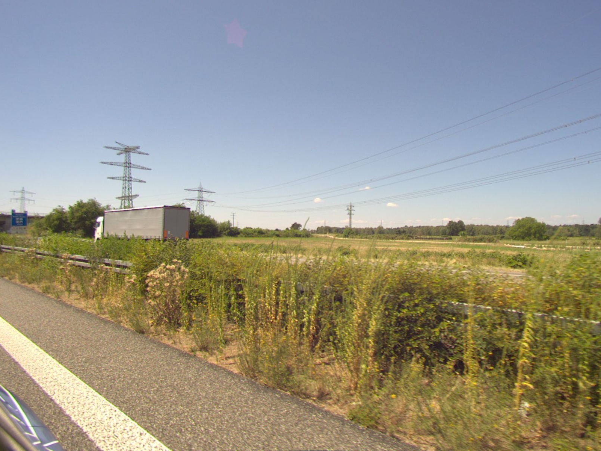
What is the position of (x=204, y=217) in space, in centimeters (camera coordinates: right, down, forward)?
(-849, -71, 3365)

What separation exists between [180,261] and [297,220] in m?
3.63

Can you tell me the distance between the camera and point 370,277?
561 inches

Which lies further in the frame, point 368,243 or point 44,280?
point 44,280

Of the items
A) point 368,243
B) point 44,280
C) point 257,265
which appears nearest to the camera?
point 368,243

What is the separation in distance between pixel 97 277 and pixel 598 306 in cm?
1038

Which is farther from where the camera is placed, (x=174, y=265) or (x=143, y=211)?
(x=143, y=211)

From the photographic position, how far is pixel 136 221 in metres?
37.2

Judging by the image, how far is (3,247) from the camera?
1903 cm

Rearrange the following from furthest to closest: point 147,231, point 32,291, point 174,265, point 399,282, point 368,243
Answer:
point 147,231
point 399,282
point 32,291
point 174,265
point 368,243

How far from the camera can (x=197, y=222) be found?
33.4m

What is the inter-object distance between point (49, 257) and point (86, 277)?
394 centimetres

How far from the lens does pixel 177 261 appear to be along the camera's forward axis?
7025 millimetres

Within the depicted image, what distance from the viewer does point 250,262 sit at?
5.95 meters

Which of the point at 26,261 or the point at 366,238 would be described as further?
the point at 26,261

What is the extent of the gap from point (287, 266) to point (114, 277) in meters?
5.97

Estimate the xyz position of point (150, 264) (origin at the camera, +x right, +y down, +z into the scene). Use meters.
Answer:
(-3.07, 0.78, 7.85)

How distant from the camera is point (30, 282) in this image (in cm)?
1088

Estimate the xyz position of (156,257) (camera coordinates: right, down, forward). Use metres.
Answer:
(-2.96, 0.65, 7.88)

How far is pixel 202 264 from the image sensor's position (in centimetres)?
684

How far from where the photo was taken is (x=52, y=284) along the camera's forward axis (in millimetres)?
10636

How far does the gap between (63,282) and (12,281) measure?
2249 mm

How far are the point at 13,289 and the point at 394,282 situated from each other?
1066 centimetres
